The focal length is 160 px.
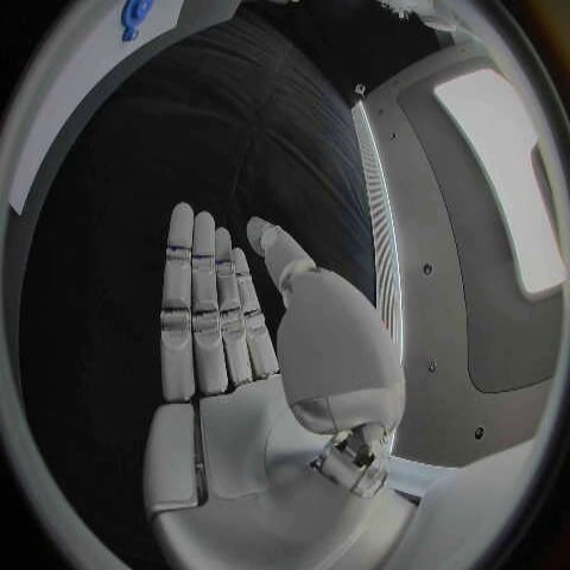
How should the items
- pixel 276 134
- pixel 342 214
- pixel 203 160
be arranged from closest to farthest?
1. pixel 203 160
2. pixel 276 134
3. pixel 342 214

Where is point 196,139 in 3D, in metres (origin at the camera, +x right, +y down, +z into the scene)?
(-0.341, -0.471, 0.493)

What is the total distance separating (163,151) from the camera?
0.417 m

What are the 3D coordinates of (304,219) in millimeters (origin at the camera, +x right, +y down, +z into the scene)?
(119, -265, 773)

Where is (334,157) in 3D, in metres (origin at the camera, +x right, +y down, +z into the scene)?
(0.403, -0.774, 1.030)

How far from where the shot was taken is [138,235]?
364 mm

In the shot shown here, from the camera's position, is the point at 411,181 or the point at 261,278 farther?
the point at 411,181

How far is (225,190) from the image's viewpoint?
1.816 feet

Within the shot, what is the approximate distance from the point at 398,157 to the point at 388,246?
83.6 centimetres

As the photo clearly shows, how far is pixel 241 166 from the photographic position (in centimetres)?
60.1

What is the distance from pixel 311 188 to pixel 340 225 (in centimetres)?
26.2

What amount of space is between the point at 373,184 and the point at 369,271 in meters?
0.738

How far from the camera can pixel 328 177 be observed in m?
0.939

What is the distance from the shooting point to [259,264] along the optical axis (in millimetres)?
590

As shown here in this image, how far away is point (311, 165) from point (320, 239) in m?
0.389

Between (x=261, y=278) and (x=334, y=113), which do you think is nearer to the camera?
(x=261, y=278)

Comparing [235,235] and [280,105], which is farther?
[280,105]

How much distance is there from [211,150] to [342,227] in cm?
80.4

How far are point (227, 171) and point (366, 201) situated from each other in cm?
119.2

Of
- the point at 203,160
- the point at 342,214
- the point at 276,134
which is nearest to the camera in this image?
the point at 203,160

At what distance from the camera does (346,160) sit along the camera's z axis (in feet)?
3.717

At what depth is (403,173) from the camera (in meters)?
1.130

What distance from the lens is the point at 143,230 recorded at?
374mm
